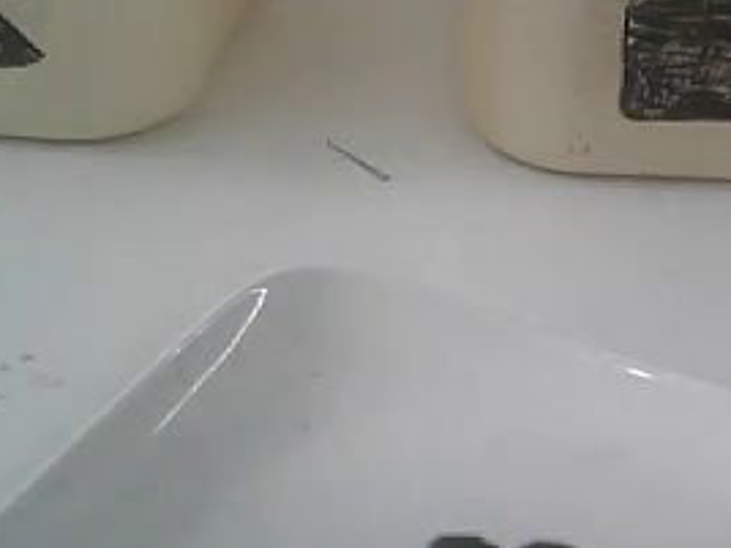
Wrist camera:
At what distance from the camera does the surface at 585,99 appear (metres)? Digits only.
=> 0.481
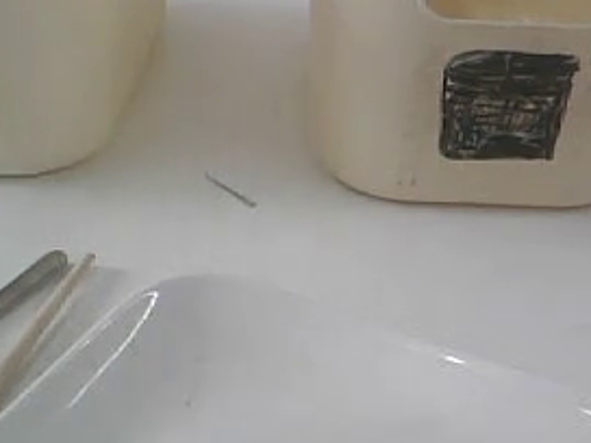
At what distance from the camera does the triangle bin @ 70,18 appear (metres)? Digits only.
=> 0.487
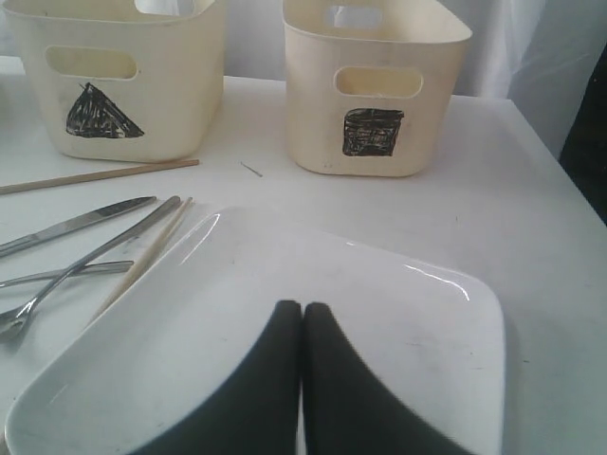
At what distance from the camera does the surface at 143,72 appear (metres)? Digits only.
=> 0.449
